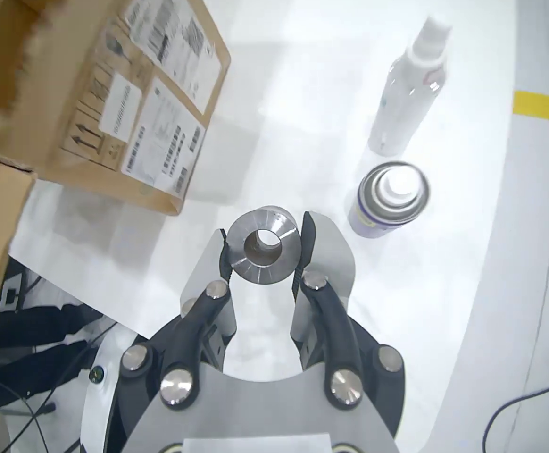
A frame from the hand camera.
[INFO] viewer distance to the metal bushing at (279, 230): 4.4 in.
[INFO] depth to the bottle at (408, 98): 6.3 in.
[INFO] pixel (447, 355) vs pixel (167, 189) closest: Pixel (447, 355).
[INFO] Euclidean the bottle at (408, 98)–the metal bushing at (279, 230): 5.5 in.
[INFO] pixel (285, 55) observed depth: 11.6 in.
